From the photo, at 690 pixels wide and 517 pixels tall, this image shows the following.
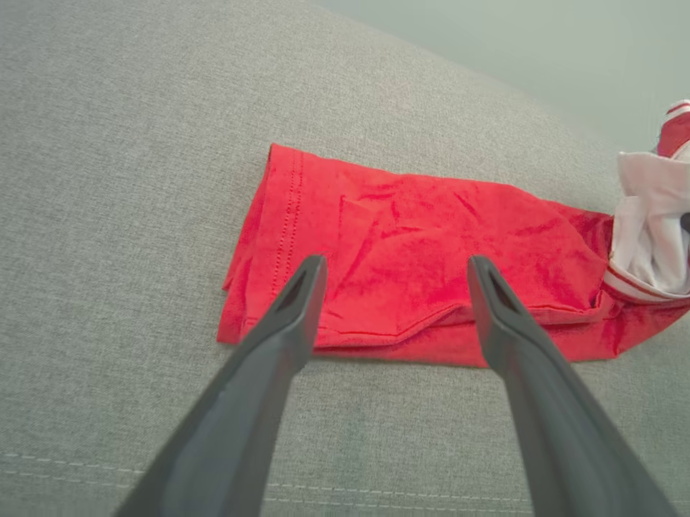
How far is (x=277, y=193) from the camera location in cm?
18.3

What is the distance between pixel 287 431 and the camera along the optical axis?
0.573 ft

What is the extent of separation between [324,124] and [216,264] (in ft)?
0.418

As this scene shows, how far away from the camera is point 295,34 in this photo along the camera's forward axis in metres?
0.311

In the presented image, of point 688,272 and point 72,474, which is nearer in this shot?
point 72,474

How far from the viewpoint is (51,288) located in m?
0.169

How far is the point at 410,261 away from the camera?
196 millimetres

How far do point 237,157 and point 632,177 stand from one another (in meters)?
0.243

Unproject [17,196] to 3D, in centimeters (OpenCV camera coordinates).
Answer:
(-15.9, -3.0, 18.1)

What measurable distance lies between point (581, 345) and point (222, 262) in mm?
223

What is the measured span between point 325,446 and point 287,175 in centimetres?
13.9

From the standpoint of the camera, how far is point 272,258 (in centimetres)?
16.7

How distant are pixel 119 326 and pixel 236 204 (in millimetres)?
82

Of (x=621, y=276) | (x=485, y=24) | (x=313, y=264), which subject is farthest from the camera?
(x=485, y=24)

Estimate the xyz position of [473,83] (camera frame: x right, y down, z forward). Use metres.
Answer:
(0.144, -0.197, 0.374)

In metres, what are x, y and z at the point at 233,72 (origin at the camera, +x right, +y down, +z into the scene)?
(-0.080, -0.134, 0.257)

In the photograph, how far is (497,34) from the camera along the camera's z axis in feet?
1.999

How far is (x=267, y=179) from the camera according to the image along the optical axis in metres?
0.186

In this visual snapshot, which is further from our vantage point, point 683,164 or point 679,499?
point 679,499

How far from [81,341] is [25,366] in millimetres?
23

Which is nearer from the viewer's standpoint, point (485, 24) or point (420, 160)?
point (420, 160)

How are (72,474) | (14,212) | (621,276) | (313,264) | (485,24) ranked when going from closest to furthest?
(313,264)
(72,474)
(14,212)
(621,276)
(485,24)

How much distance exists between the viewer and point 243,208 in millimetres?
204
